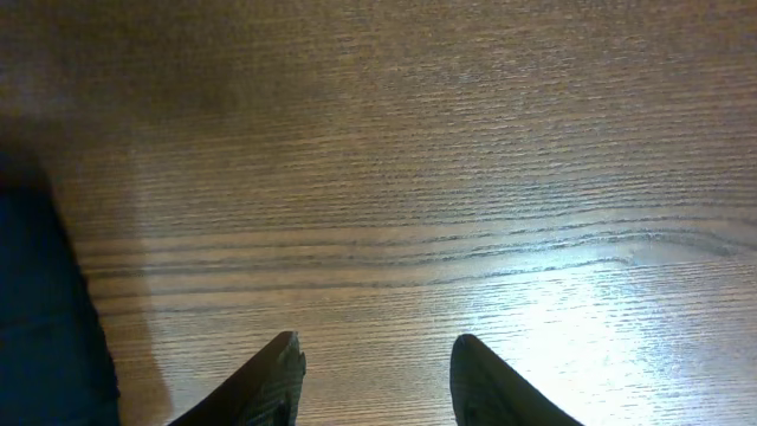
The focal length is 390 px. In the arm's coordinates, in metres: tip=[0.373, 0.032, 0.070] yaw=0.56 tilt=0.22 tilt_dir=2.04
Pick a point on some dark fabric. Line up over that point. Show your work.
Dark fabric: pixel (59, 391)
Where the gripper would land: (372, 253)
Error right in the picture: about -0.143 m
Error up in the picture: about -0.063 m
Picture right, in the arm's axes = (cos(yaw), sin(yaw)) = (cos(0.56), sin(0.56)) = (0.847, 0.531)
Picture up, in the arm's axes = (-sin(yaw), cos(yaw)) = (-0.531, 0.847)
Move = error right * picture right + error up * picture up = -0.143 * (0.847, 0.531) + (-0.063) * (-0.531, 0.847) = (-0.088, -0.129) m
Target = tip + move = (0.373, 0.032) + (-0.088, -0.129) = (0.285, -0.097) m
Distance to move = sqrt((-0.088)^2 + (-0.129)^2) = 0.156 m
Lined up before moving (within 0.02 m)? 0.156 >= 0.02, so no
